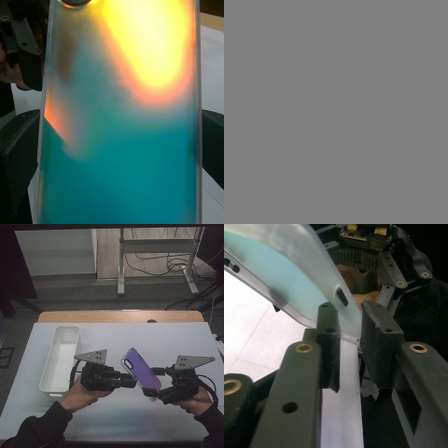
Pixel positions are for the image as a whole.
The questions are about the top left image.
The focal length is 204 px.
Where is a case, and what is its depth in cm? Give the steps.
Position in the image: (120, 116)
Edge pixels: (42, 111), (200, 111)
Size in pixels = 200 − 42 = 158 px
True size ≈ 6.3 cm
Distance from the camera = focal length × true size ÷ size in pixels = 204 × 6.3 ÷ 158 = 8.1 cm
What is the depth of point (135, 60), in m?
0.082
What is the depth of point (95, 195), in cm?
7.7
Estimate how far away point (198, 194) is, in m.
0.077
